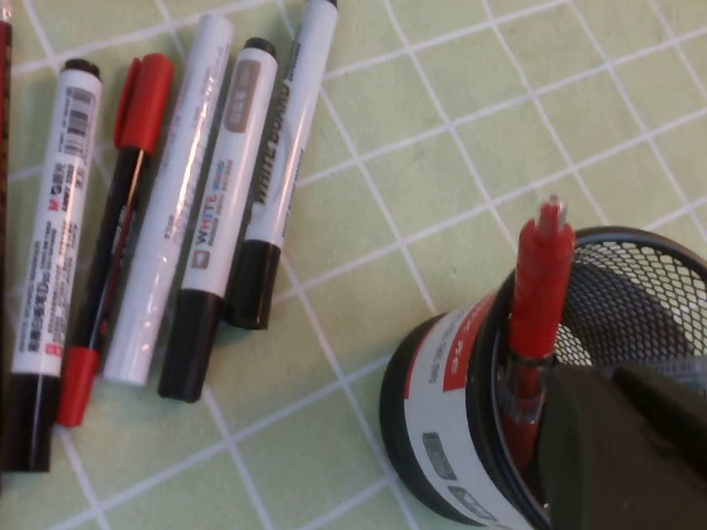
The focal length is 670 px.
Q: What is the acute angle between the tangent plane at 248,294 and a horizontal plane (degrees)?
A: 9 deg
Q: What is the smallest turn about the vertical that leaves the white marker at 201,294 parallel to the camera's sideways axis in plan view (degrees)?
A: 80 deg
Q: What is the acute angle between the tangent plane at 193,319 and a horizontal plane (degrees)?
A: 9 deg
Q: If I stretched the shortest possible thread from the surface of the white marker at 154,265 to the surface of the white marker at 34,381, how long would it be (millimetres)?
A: 13 mm
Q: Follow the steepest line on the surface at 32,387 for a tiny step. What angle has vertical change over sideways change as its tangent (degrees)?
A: 2 deg
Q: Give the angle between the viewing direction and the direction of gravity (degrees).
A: 22 deg
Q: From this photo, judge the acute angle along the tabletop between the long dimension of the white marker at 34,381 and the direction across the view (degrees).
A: 89 deg
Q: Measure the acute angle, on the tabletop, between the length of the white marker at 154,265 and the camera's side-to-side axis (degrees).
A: 81 deg
